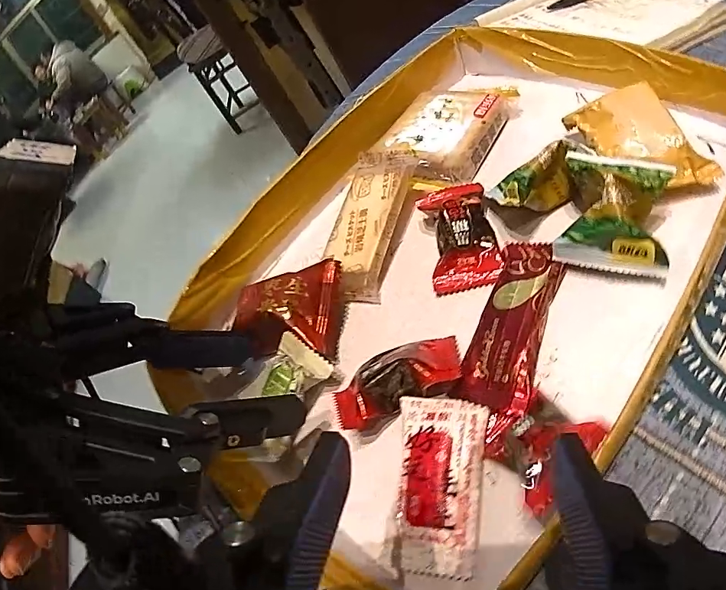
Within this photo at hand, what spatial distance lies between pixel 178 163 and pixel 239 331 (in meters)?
2.73

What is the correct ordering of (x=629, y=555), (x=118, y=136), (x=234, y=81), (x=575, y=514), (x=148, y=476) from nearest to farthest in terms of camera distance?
(x=629, y=555), (x=575, y=514), (x=148, y=476), (x=234, y=81), (x=118, y=136)

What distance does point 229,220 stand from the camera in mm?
1920

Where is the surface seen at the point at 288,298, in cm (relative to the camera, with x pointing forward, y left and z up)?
(24.2, 3.9, -0.1)

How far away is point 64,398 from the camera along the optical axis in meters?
0.14

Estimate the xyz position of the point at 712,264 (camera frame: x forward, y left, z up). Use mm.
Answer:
(158, -145, 15)

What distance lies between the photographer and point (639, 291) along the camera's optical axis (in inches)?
7.26

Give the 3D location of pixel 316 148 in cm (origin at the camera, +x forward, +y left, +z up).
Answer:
(29.1, 3.2, 9.3)

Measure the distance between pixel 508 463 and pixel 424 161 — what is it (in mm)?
176

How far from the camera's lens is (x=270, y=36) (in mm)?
1184

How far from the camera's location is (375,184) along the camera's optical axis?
0.879ft

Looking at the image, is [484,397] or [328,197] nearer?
[484,397]

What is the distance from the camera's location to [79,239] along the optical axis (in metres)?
2.87

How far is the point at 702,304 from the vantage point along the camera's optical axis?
16.9 cm

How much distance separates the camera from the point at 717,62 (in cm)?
24.7

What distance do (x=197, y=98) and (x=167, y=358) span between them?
3.66 metres

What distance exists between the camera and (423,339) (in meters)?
0.22

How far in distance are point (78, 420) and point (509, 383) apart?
165 millimetres

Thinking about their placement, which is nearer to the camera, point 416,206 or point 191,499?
point 191,499

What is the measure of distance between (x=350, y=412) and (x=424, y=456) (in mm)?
40

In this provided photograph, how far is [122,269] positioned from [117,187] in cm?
119.4

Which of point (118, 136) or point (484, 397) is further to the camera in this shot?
point (118, 136)

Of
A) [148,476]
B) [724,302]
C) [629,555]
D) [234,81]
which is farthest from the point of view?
[234,81]
